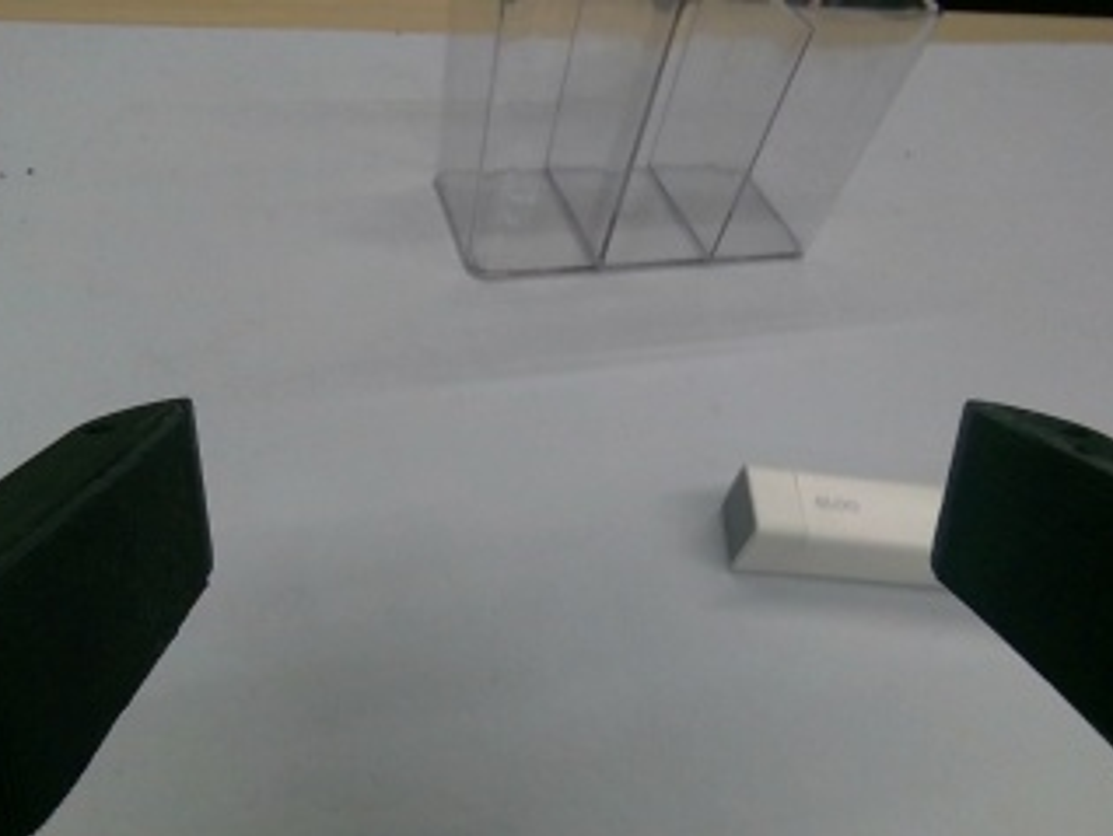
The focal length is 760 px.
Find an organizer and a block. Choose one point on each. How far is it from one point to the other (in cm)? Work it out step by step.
Organizer: at (656, 141), depth ≈ 22.1 cm
Block: at (827, 522), depth ≈ 17.3 cm
Offset across the image ≈ 10.9 cm
Depth offset = 22.1 - 17.3 = 4.8 cm
Total distance = √(offset across the image² + depth offset²) = √(10.9² + 4.8²) = 11.9 cm
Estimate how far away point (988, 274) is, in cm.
28.6
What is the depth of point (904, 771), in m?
0.160
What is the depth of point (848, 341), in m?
0.249
